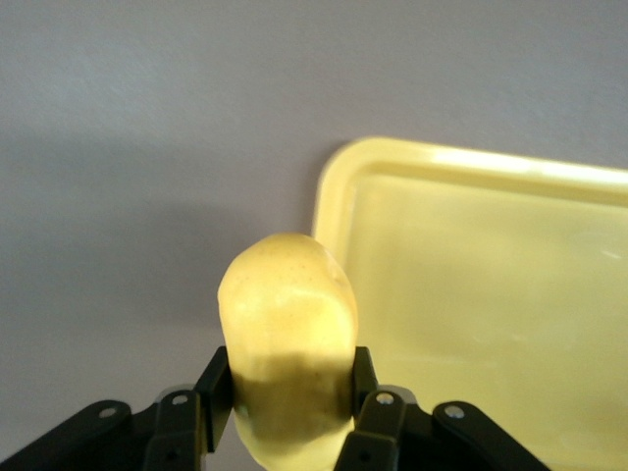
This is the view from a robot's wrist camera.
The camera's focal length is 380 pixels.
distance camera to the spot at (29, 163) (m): 0.28
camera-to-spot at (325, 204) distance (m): 0.26
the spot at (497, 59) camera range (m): 0.25
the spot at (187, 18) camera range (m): 0.25
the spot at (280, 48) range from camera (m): 0.25
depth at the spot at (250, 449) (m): 0.14
